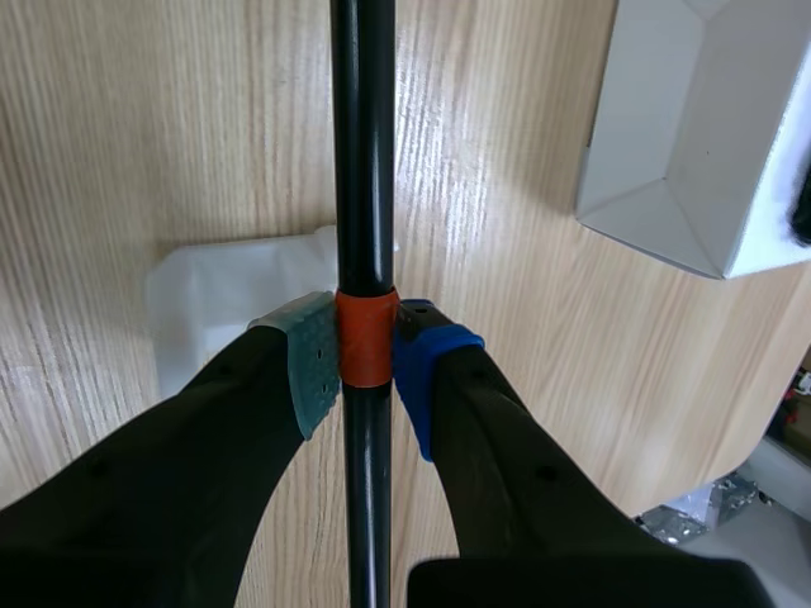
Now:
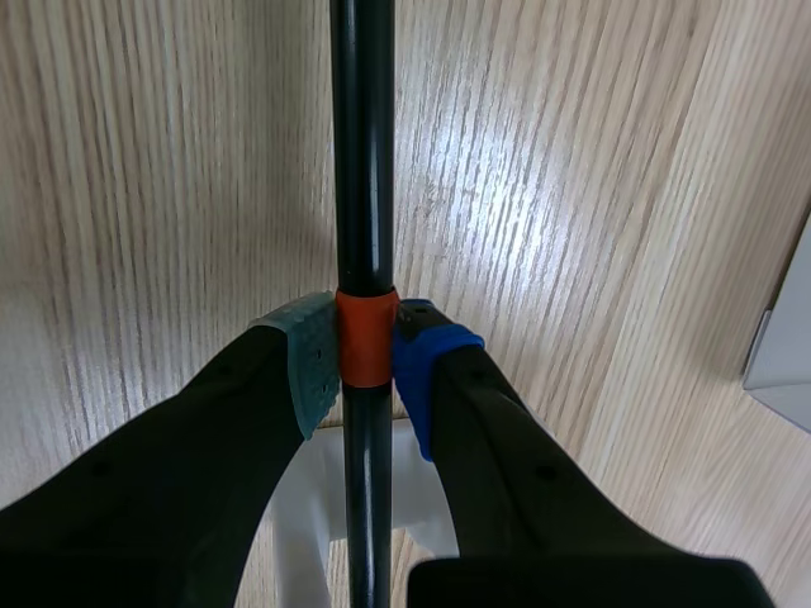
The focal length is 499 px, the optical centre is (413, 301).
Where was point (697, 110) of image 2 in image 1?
out of view
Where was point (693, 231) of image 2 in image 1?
[508, 66]
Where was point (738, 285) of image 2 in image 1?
[558, 122]
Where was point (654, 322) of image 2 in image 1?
[487, 154]
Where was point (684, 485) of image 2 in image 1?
[542, 316]
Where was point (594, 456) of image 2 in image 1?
[455, 285]
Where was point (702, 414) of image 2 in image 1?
[547, 247]
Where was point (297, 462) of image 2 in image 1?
[168, 268]
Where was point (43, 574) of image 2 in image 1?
on the gripper
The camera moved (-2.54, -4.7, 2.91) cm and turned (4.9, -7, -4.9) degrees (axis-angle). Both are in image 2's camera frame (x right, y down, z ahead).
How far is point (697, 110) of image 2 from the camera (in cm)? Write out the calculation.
In image 1: out of view, so can't triangulate
Estimated depth ≈ 14.4 cm
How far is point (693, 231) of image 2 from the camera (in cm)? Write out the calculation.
In image 1: (508, 66)
Lens distortion: small
Without the rotation = (508, 66) rotated by (-4.9, 7, 4.9) degrees = (587, 121)
Parallax in y = 121 - 231 = -110 px
Pixels from centre = 121 - 301 = -180 px
Depth = (focal length * move down - pixels from centre * move ahead) / parallax = (499 * (-4.7) - (-180) * 2.91) / (-110) = (-2345.3 - (-523.8)) / (-110) = -1821.5 / (-110) = 16.6 cm
